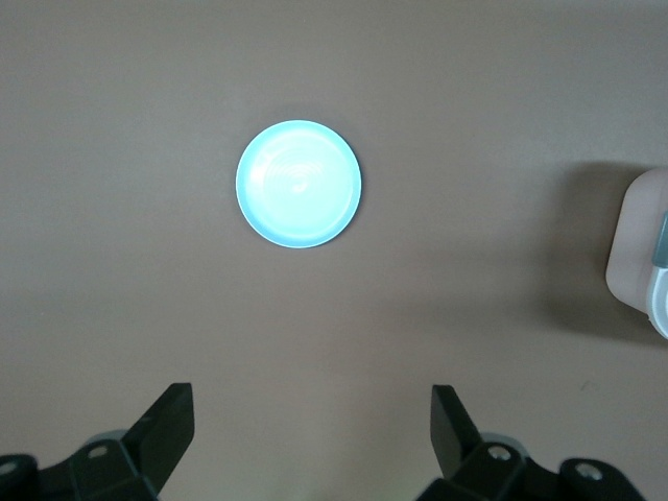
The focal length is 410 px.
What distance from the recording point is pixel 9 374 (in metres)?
0.69

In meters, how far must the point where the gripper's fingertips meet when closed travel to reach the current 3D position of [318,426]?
0.54

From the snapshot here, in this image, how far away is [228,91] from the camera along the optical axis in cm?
59.8

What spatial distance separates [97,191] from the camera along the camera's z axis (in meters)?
0.63

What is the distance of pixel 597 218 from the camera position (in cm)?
58.8

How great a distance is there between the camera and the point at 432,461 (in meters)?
0.66

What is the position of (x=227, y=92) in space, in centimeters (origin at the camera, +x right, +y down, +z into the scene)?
(-16.4, -24.2, 59.8)

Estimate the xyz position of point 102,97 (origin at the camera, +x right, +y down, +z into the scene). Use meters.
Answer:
(-0.358, -0.240, 0.612)

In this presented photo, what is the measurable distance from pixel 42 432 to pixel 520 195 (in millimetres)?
882

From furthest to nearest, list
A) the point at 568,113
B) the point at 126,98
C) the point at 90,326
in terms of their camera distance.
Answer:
the point at 90,326, the point at 126,98, the point at 568,113

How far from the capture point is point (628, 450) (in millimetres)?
633

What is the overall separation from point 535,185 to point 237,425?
0.60 m

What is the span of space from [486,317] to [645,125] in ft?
1.15

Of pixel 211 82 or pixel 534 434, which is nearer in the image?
pixel 211 82

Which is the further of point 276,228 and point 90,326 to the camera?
point 90,326

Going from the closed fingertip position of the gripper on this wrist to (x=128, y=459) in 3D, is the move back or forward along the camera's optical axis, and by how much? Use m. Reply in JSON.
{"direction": "back", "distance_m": 0.062}

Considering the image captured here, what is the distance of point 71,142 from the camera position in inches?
24.57

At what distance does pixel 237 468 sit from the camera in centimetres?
68.2

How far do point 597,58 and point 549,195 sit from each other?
0.643 feet

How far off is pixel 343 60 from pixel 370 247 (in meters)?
0.28

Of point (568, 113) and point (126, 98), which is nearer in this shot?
point (568, 113)

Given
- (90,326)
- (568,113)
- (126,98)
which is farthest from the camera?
(90,326)

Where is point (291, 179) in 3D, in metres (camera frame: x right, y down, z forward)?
(-0.068, -0.113, 0.602)

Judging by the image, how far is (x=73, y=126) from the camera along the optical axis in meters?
0.62

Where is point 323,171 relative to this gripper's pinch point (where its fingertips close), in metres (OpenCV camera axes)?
(-0.011, -0.185, 0.433)

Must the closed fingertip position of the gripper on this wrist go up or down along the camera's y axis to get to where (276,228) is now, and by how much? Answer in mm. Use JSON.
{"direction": "up", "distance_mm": 103}

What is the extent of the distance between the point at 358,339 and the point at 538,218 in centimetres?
32.5
